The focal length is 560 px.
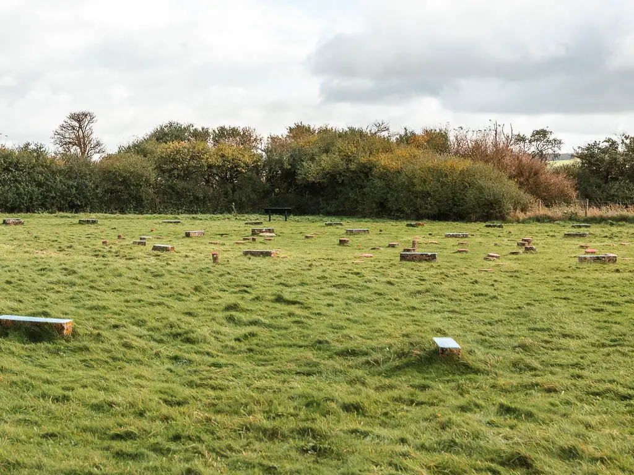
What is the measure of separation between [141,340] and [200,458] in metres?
3.18

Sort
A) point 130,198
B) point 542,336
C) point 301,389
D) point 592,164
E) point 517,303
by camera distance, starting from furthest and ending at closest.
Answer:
1. point 592,164
2. point 130,198
3. point 517,303
4. point 542,336
5. point 301,389

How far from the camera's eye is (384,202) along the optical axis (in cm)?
3123

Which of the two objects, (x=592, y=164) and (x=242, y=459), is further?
(x=592, y=164)

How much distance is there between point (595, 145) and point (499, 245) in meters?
31.9

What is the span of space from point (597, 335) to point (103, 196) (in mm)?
31101

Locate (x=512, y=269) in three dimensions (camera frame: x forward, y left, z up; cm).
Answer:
(1167, -409, -67)

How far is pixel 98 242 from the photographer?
1611 cm

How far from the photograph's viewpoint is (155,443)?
4270 mm

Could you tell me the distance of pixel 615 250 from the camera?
48.6 feet

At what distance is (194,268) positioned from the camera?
440 inches

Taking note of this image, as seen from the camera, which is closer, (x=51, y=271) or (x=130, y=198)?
(x=51, y=271)

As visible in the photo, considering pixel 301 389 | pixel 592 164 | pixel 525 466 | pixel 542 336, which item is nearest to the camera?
pixel 525 466

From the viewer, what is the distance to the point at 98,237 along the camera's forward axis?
58.2 ft

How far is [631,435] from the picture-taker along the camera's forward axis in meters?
4.34

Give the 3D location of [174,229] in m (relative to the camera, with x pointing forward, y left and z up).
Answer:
(21.14, 5.37, 0.29)

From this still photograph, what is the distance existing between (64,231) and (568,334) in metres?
17.6

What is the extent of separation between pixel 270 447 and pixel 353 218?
26.4m

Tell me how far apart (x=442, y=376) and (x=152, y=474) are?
314cm

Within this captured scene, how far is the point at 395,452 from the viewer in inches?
161

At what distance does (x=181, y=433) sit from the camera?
174 inches

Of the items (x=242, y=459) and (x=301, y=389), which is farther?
(x=301, y=389)

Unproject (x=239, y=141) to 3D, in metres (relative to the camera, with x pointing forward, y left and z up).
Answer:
(46.44, 6.45, 7.95)
